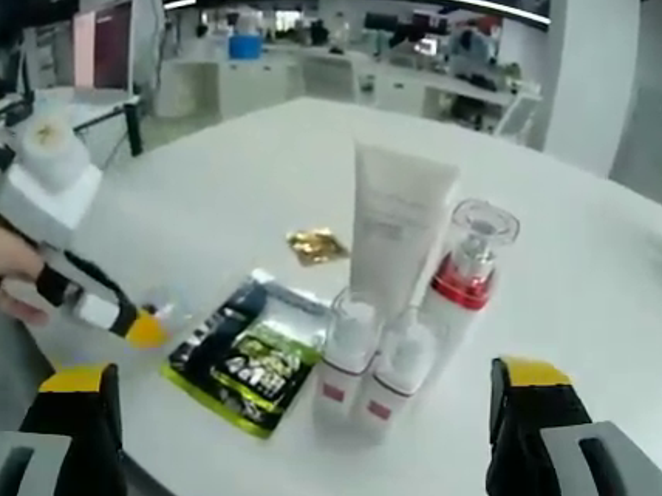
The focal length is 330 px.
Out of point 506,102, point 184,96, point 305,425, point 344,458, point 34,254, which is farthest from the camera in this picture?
point 184,96

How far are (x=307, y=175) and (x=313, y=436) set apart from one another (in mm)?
463

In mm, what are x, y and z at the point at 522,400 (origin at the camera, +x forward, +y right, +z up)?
(74, 55, -44)

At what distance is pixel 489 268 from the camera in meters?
0.172

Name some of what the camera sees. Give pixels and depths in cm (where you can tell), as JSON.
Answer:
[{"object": "table", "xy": [588, 314]}, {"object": "white tube", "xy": [398, 226], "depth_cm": 18.9}]

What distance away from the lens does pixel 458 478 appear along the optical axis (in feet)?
0.623

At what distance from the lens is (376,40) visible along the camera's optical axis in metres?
3.755

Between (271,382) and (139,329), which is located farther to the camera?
(271,382)

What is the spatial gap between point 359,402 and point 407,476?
7.9 cm

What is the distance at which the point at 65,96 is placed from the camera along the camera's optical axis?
0.620 metres

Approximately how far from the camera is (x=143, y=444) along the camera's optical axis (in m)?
0.187

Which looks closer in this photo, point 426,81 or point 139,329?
point 139,329

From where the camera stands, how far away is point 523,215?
0.536 m

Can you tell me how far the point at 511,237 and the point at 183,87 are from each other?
379.9 centimetres

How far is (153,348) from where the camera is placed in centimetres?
26.1

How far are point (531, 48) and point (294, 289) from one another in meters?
4.862

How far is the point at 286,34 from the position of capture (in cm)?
401.7

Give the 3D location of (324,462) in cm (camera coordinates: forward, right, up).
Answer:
(20.1, -0.2, -15.6)
